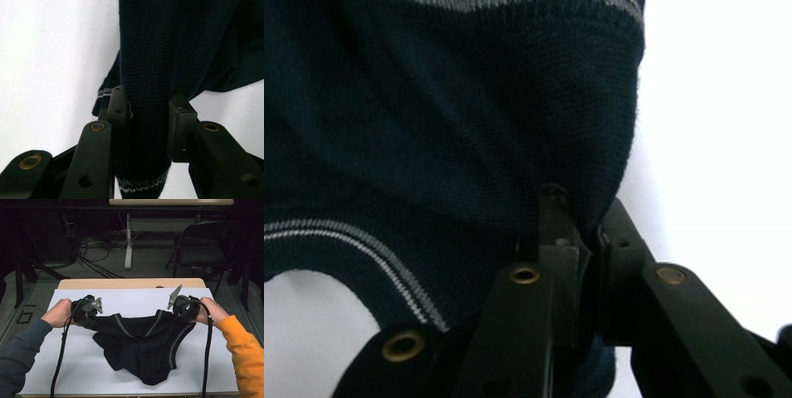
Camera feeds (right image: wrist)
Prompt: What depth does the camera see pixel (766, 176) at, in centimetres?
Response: Approximately 26 centimetres.

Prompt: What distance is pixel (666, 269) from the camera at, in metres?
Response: Approximately 0.08 metres.

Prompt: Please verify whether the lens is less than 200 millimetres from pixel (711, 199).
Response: No.

